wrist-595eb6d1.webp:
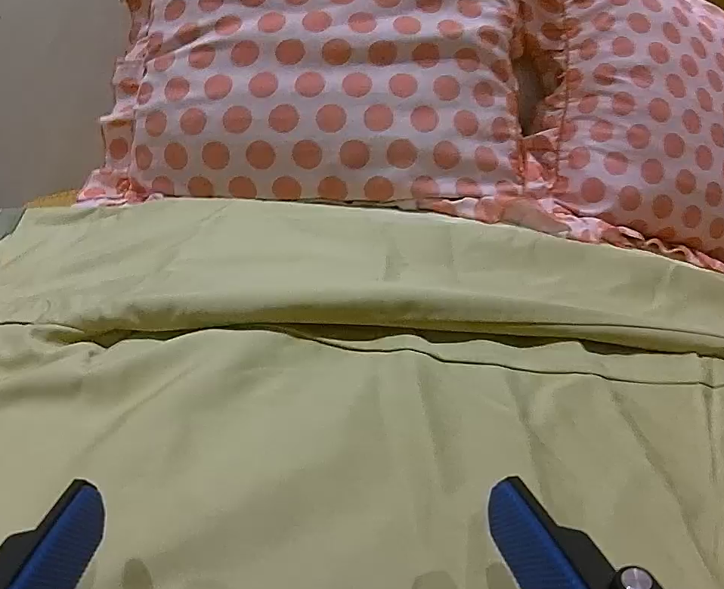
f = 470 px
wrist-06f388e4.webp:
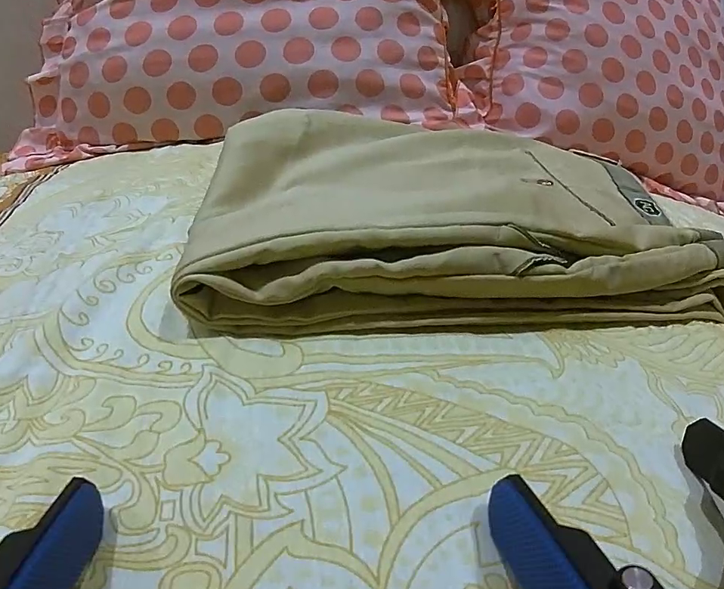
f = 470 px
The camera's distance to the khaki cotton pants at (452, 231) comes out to 0.172 m.
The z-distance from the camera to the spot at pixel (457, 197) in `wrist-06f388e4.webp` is 0.240 m.
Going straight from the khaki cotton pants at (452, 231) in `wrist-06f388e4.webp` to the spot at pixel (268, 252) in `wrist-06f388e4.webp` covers 0.068 m.
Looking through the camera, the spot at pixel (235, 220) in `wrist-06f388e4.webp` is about 0.185 m away.
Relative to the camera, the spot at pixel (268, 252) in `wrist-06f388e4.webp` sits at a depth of 0.158 m.
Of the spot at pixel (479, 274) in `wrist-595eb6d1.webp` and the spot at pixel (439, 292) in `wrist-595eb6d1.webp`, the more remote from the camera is the spot at pixel (479, 274) in `wrist-595eb6d1.webp`.
